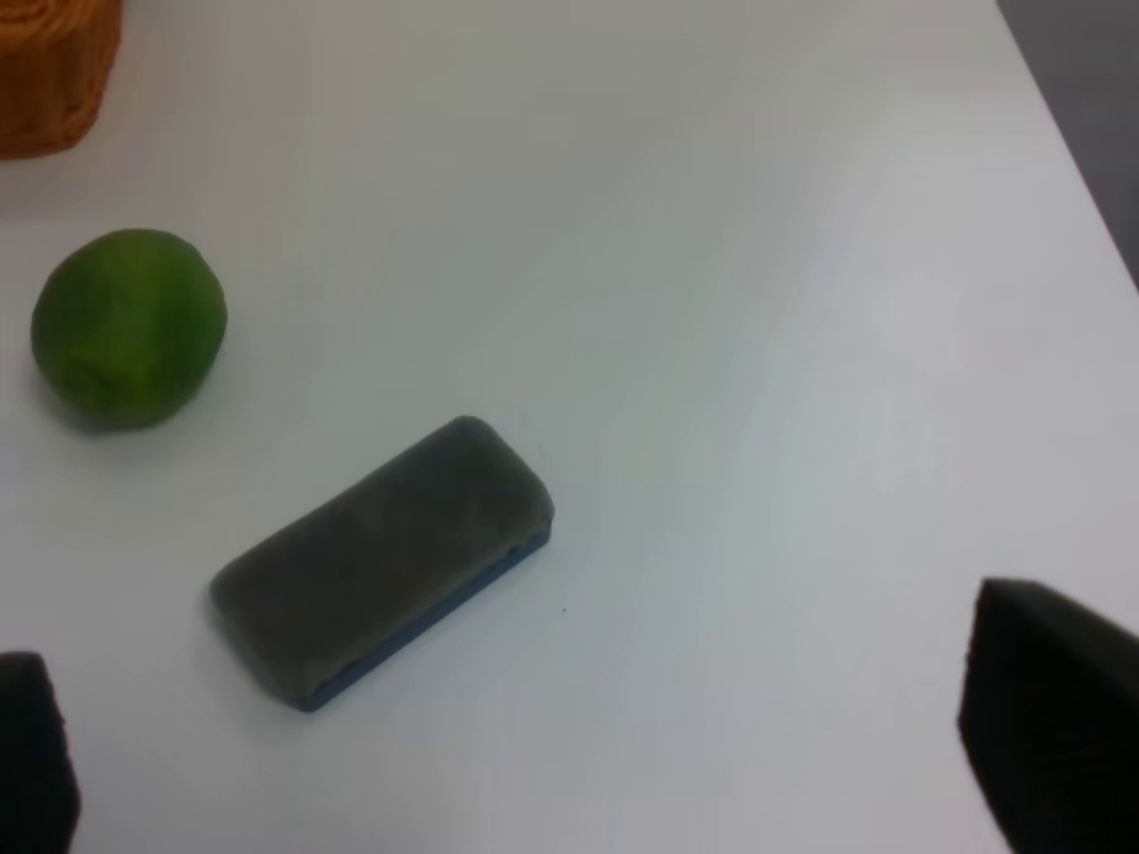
To grasp the sponge, the gripper must open about 5.2 cm.
Lengthwise, the sponge comes in at around 10.4 cm.
When the sponge and the basket are compared by distance to the camera, the closer is the sponge.
